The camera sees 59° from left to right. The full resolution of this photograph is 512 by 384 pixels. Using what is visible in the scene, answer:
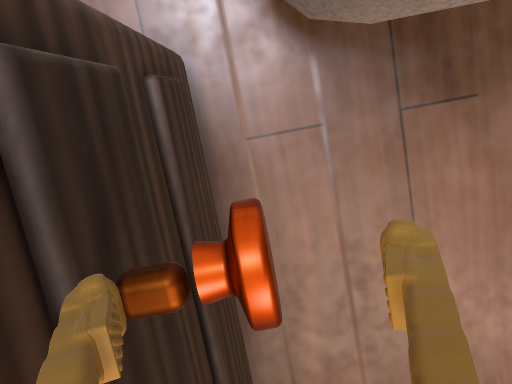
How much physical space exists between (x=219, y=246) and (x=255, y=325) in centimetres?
4.1

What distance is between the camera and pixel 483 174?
0.836m

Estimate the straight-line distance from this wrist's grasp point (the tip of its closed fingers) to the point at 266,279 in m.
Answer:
0.023

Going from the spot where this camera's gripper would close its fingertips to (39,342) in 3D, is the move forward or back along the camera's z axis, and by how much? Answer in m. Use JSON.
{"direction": "forward", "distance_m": 0.019}

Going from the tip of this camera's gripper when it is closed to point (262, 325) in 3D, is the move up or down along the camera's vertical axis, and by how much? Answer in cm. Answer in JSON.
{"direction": "down", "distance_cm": 2.8}

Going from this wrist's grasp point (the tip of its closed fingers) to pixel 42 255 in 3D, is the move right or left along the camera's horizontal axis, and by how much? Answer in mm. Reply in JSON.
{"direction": "left", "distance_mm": 88}

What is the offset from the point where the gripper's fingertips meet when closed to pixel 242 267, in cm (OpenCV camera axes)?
(-0.4, 0.0, 2.2)

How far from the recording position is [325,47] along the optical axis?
0.787m

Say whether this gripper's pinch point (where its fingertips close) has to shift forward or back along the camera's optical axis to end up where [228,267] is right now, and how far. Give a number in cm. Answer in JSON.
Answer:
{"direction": "forward", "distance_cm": 4.0}

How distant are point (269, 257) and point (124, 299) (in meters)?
0.069

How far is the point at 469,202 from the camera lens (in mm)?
847

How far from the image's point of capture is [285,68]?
2.605ft

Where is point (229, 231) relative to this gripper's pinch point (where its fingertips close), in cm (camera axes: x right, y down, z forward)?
(-1.0, -1.4, 3.6)

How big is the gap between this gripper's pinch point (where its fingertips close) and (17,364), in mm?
95

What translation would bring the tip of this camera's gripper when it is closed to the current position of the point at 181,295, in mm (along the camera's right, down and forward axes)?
(-32, 15, 36)

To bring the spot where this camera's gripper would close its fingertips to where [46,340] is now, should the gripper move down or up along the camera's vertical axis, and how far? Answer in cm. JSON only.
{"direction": "down", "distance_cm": 3.2}

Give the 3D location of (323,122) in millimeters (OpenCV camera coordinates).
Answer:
(122, -125, 814)

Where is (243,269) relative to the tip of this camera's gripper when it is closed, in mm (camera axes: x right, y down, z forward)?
(-3, 1, 22)

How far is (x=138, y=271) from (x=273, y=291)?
0.213 ft

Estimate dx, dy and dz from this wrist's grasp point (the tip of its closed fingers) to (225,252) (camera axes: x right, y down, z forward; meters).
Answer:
(-0.013, -0.003, 0.043)
